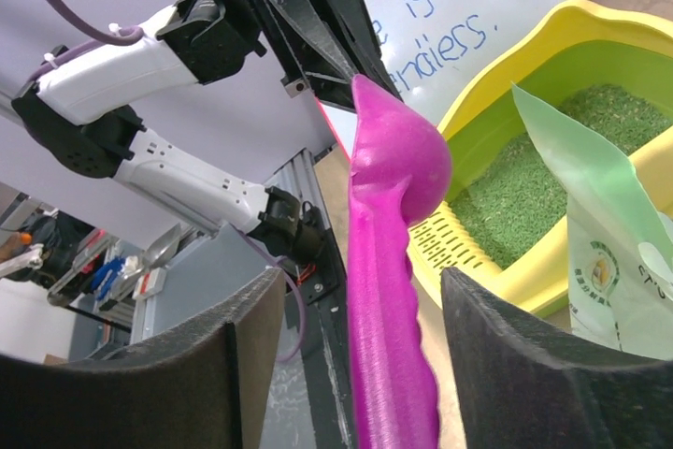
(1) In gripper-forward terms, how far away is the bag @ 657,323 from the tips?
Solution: 11mm
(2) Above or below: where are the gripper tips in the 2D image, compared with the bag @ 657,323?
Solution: above
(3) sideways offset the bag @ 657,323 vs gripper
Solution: 153mm to the right
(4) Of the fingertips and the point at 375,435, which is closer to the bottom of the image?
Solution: the point at 375,435
